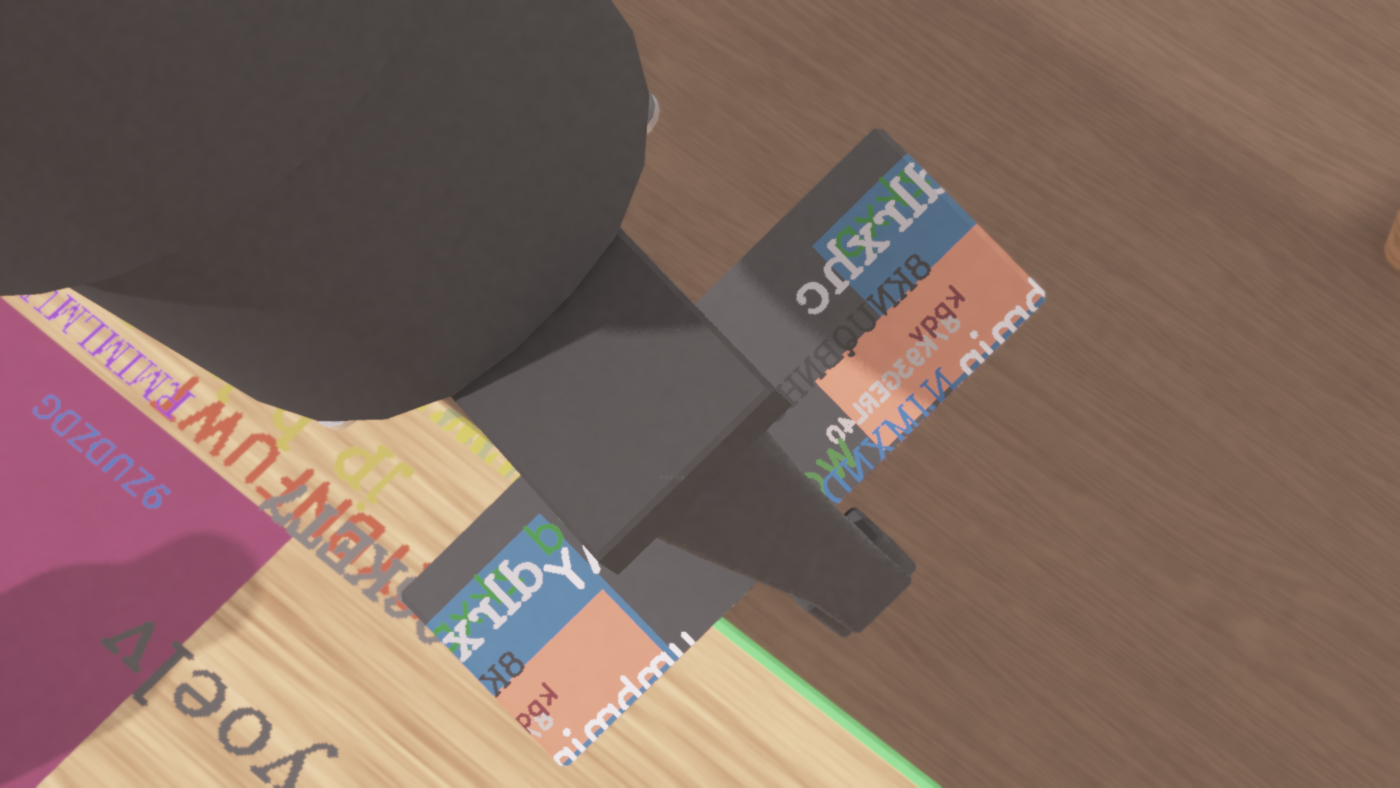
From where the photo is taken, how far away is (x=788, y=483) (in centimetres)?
27.9

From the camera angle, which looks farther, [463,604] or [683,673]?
[683,673]

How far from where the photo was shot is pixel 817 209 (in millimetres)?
336

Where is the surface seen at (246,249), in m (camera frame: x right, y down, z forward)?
(-0.035, -0.011, 0.221)

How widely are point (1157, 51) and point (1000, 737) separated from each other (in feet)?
1.43

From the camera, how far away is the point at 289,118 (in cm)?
20.0

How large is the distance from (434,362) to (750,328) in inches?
3.53

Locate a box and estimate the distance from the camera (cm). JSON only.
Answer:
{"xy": [856, 382], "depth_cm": 33.5}

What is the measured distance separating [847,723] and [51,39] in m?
0.56

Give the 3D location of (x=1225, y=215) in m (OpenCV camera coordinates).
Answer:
(0.291, -0.099, 1.601)

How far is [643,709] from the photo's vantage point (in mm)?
721

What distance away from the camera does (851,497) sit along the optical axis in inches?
59.62

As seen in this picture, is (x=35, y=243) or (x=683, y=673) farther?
(x=683, y=673)

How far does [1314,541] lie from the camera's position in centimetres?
150.4

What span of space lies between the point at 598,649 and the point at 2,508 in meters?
0.44

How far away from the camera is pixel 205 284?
22.5cm

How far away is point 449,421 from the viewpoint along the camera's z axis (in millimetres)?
760

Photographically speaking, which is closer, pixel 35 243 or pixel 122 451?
pixel 35 243
